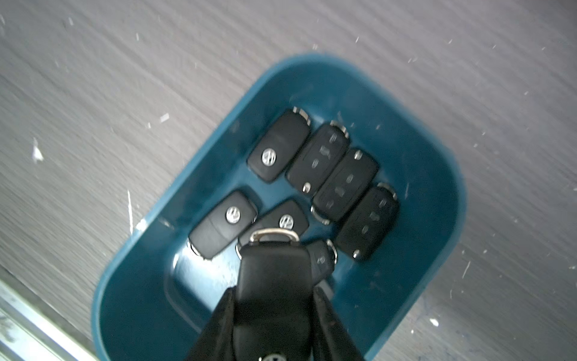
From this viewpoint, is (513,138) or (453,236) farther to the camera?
(513,138)

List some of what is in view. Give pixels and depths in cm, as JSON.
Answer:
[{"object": "black car key", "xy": [272, 275], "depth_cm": 8.0}]

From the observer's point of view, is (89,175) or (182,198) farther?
(89,175)

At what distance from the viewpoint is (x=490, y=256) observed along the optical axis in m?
0.191

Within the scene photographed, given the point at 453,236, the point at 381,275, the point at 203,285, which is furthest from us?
the point at 203,285

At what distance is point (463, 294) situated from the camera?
0.190 m

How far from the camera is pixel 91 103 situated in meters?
0.199

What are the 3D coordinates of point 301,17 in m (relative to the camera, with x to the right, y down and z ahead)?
(0.021, -0.150, 0.198)

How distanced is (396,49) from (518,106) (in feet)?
0.418

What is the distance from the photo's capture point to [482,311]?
7.46 inches

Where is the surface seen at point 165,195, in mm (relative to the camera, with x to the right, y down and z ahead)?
(-71, 8, 125)

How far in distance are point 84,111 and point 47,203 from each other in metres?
0.091

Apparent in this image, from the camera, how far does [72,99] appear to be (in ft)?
0.652

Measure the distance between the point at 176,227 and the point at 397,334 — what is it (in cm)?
21.9

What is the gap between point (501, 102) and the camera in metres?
0.195

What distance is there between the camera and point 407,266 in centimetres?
14.3

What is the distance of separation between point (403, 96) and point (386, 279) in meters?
0.157

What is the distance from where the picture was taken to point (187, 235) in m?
0.179
